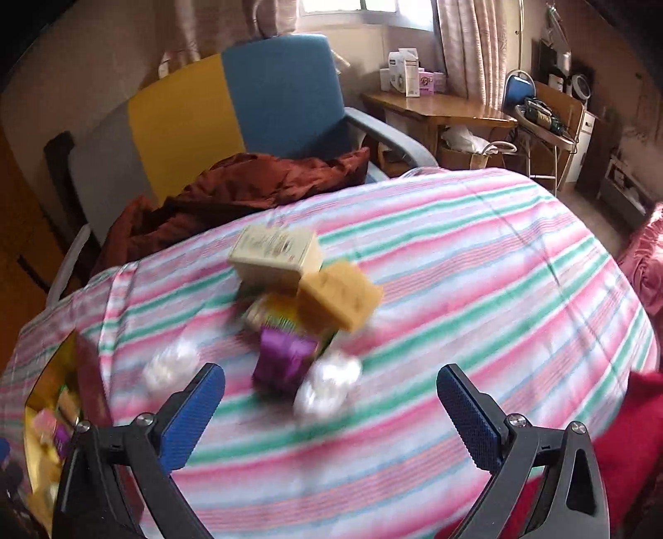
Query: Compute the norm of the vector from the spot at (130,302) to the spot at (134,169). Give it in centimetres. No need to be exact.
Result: Somewhere around 69 centimetres.
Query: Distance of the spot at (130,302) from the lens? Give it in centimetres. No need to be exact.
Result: Estimated at 32 centimetres.
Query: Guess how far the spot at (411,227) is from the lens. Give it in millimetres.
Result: Its depth is about 343 millimetres.
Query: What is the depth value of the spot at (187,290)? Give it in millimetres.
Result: The depth is 321 millimetres.
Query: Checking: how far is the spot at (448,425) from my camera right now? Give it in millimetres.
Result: Maybe 187 millimetres.
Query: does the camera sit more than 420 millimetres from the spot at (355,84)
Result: Yes
